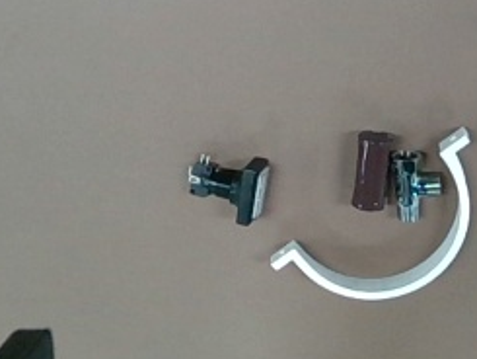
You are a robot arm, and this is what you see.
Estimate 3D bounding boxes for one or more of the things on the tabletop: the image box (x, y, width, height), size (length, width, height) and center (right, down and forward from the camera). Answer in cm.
dark brown cylinder: [350, 131, 45, 80], [6.0, 2.8, 2.6], [11.1, -0.9, 61.9] cm
black metal connector: [189, 154, 82, 72], [6.2, 4.8, 3.0], [-0.6, 0.6, 64.2] cm
white curved plastic part: [271, 127, 200, 173], [19.6, 9.8, 2.1], [13.4, 4.6, 63.9] cm

